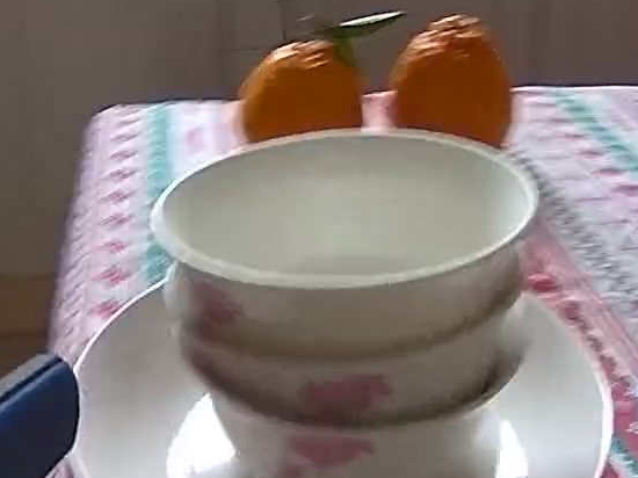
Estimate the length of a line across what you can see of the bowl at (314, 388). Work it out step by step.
True size ≈ 8.0 cm
Opposite edges: (210, 384), (500, 352)
Apparent size = √((500 - 210)² + (384 - 352)²) = 292 px
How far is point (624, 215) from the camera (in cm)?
49.6
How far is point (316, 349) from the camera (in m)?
0.213
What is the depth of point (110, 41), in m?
1.110
